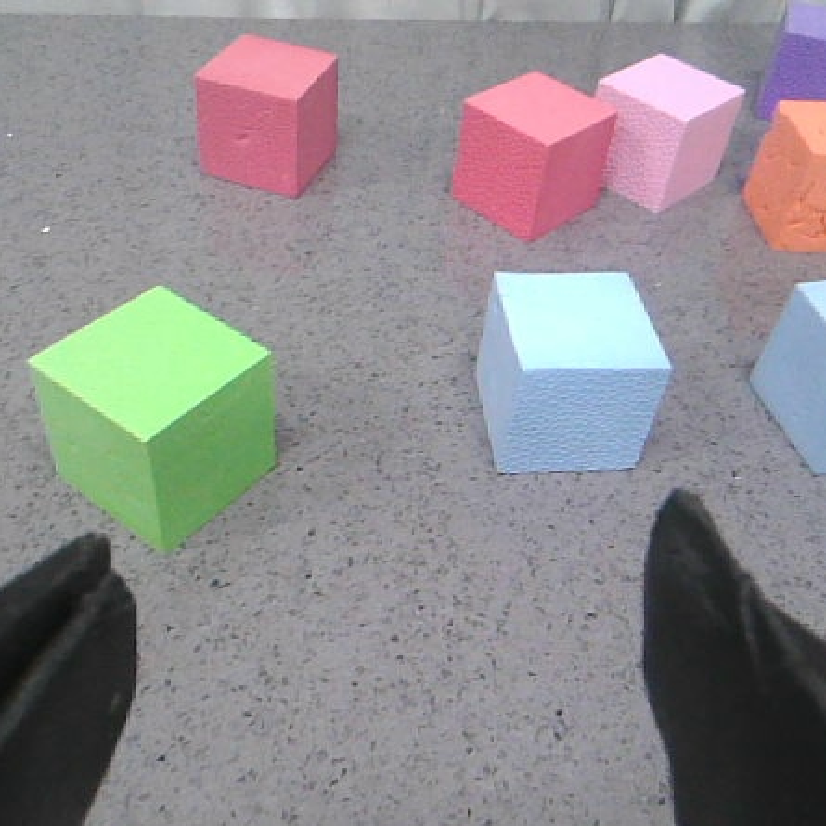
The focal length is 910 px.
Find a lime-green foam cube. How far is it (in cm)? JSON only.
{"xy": [154, 398], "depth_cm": 30.8}
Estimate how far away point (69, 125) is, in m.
0.56
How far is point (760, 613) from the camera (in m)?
0.09
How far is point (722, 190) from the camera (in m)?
0.56
